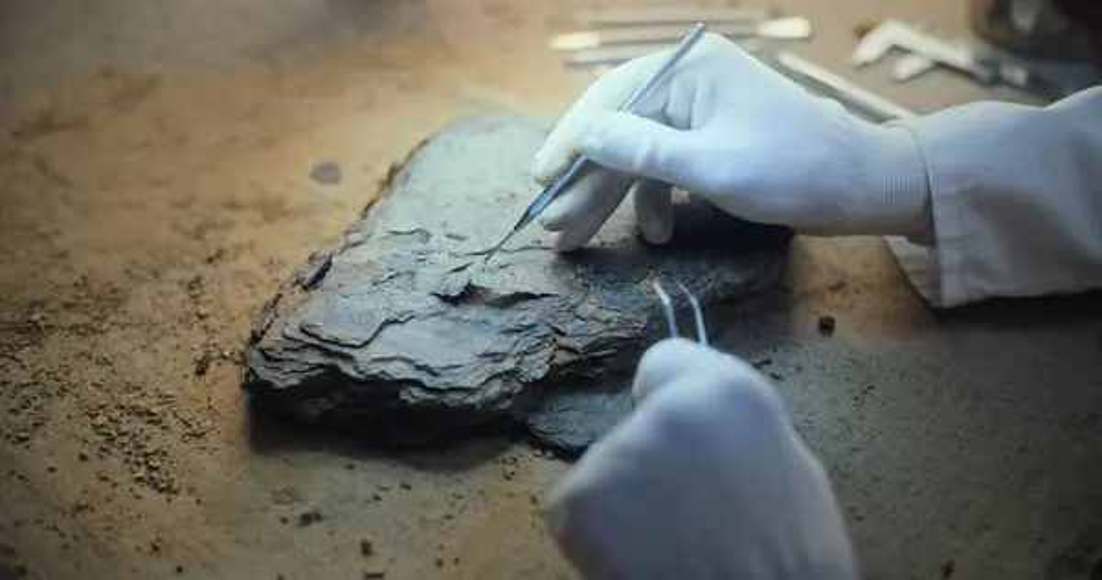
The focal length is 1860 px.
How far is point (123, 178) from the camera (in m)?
0.987
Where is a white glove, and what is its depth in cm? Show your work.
Position in the image: (731, 153)
Opposite edges: (548, 138), (926, 175)
Size in pixels = sqrt((926 - 548)^2 + (175 - 138)^2) = 380 px
Actual size ≈ 17.4 cm
Distance = focal length * actual size / size in pixels = 1860 * 17.4 / 380 = 85.2 cm
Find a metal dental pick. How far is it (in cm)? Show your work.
Position in the image: (625, 107)
Opposite edges: (485, 261), (704, 24)
Size in pixels = sqrt((704 - 485)^2 + (261 - 24)^2) = 323 px
Actual size ≈ 15.0 cm
Distance = focal length * actual size / size in pixels = 1860 * 15.0 / 323 = 86.4 cm
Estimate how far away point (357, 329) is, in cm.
82.4
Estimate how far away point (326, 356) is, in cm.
81.5
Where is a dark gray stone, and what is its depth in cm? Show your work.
Position in the image: (494, 314)
Opposite edges: (245, 351), (785, 248)
Size in pixels = sqrt((785 - 245)^2 + (351 - 248)^2) = 550 px
Actual size ≈ 24.8 cm
Distance = focal length * actual size / size in pixels = 1860 * 24.8 / 550 = 83.9 cm
